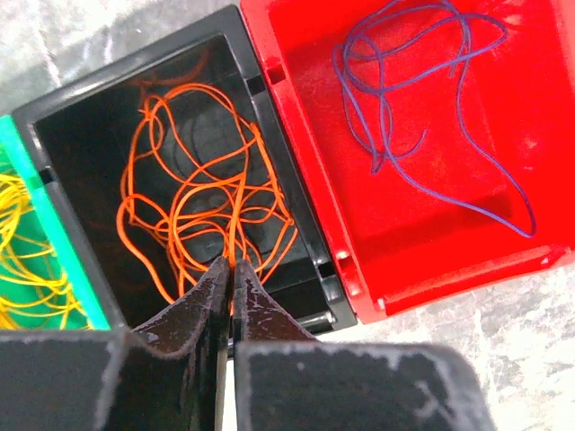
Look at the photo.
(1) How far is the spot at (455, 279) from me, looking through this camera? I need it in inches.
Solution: 8.4 inches
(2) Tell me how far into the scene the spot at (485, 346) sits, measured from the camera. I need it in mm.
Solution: 270 millimetres
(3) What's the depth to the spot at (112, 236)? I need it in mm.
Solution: 205 millimetres
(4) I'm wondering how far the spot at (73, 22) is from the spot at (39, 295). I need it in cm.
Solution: 18.8 centimetres
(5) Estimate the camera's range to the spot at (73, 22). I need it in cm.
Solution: 24.0 centimetres
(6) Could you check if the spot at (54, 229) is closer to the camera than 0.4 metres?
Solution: yes
